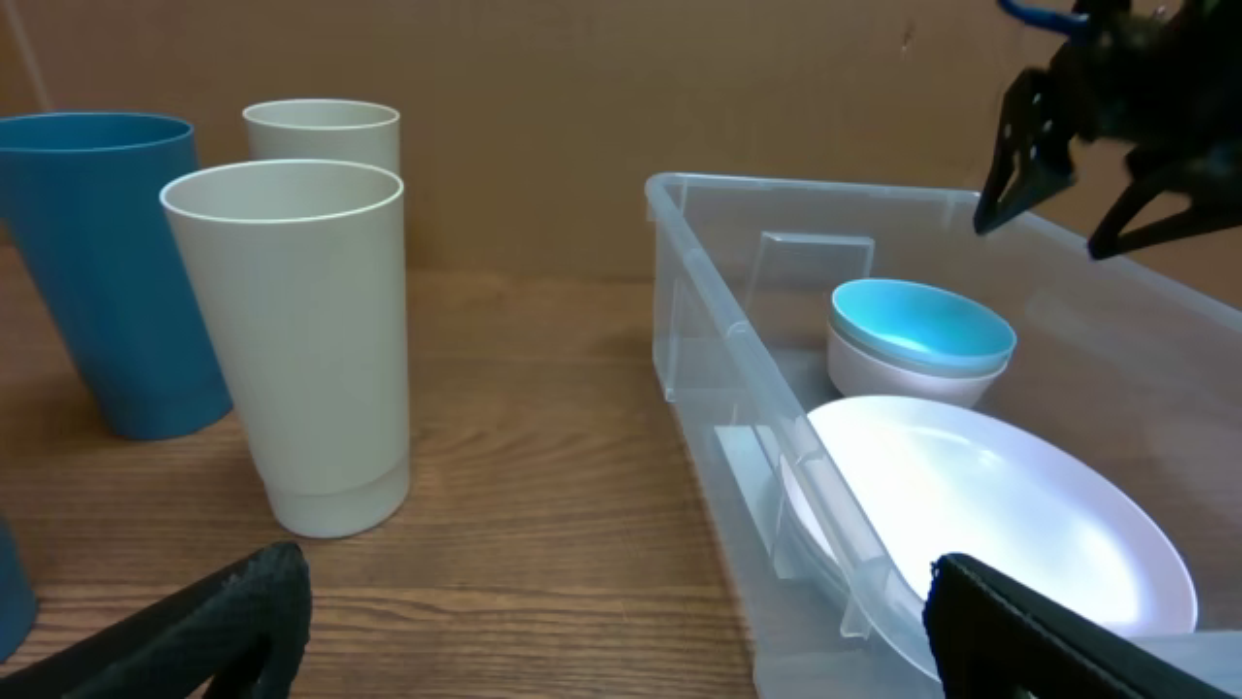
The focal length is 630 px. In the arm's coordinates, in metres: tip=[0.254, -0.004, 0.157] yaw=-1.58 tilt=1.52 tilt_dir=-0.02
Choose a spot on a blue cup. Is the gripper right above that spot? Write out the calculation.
Blue cup: pixel (88, 164)
Spot straight below the gripper: below the image
Offset right in the image ≈ -0.238 m
Offset up in the image ≈ 0.216 m
Image right, in the arm's axes = (cos(yaw), sin(yaw)) = (cos(-1.58), sin(-1.58)) = (-0.009, -1.000)
Image up, in the arm's axes = (-sin(yaw), cos(yaw)) = (1.000, -0.009)
Move = offset right × image right + offset up × image up = -0.238 × (-0.009, -1.000) + 0.216 × (1.000, -0.009) = (0.218, 0.236) m
New position = tip + move = (0.254, -0.004) + (0.218, 0.236) = (0.472, 0.232) m
Distance to move = √(0.218² + 0.236²) = 0.321 m
Lined up (within 0.02 m)? 0.321 ≥ 0.02, so no
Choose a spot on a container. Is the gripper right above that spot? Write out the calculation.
Container: pixel (1118, 385)
Spot straight below the gripper: below the image
Offset right in the image ≈ 0.307 m
Offset up in the image ≈ 0.249 m
Image right, in the arm's axes = (cos(yaw), sin(yaw)) = (cos(-1.58), sin(-1.58)) = (-0.009, -1.000)
Image up, in the arm's axes = (-sin(yaw), cos(yaw)) = (1.000, -0.009)
Move = offset right × image right + offset up × image up = 0.307 × (-0.009, -1.000) + 0.249 × (1.000, -0.009) = (0.246, -0.309) m
New position = tip + move = (0.254, -0.004) + (0.246, -0.309) = (0.500, -0.313) m
Distance to move = √(0.246² + (-0.309)²) = 0.395 m
Lined up (within 0.02 m)? 0.395 ≥ 0.02, so no
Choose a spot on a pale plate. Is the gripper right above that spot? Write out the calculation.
Pale plate: pixel (967, 488)
Spot straight below the gripper: below the image
Offset right in the image ≈ 0.207 m
Offset up in the image ≈ 0.201 m
Image right, in the arm's axes = (cos(yaw), sin(yaw)) = (cos(-1.58), sin(-1.58)) = (-0.009, -1.000)
Image up, in the arm's axes = (-sin(yaw), cos(yaw)) = (1.000, -0.009)
Move = offset right × image right + offset up × image up = 0.207 × (-0.009, -1.000) + 0.201 × (1.000, -0.009) = (0.199, -0.209) m
New position = tip + move = (0.254, -0.004) + (0.199, -0.209) = (0.453, -0.213) m
Distance to move = √(0.199² + (-0.209)²) = 0.289 m
Lined up (within 0.02 m)? 0.289 ≥ 0.02, so no
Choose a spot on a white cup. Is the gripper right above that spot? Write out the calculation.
White cup: pixel (325, 129)
Spot straight below the gripper: below the image
Offset right in the image ≈ -0.170 m
Offset up in the image ≈ 0.305 m
Image right, in the arm's axes = (cos(yaw), sin(yaw)) = (cos(-1.58), sin(-1.58)) = (-0.009, -1.000)
Image up, in the arm's axes = (-sin(yaw), cos(yaw)) = (1.000, -0.009)
Move = offset right × image right + offset up × image up = -0.170 × (-0.009, -1.000) + 0.305 × (1.000, -0.009) = (0.307, 0.167) m
New position = tip + move = (0.254, -0.004) + (0.307, 0.167) = (0.561, 0.163) m
Distance to move = √(0.307² + 0.167²) = 0.349 m
Lined up (within 0.02 m)? 0.349 ≥ 0.02, so no
